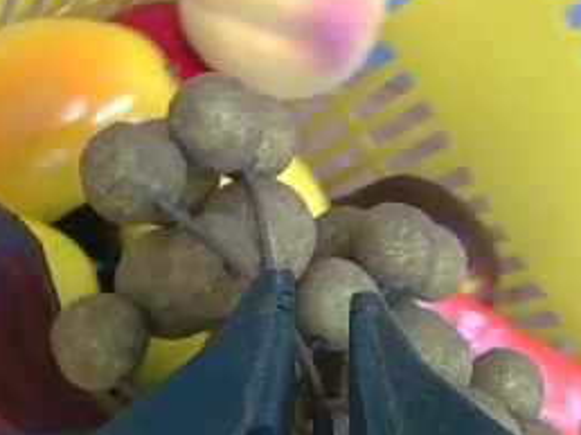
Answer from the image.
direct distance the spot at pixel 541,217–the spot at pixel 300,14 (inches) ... 5.3
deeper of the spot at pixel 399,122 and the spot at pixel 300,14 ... spot at pixel 399,122
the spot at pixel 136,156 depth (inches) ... 7.1
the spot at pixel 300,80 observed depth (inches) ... 12.7
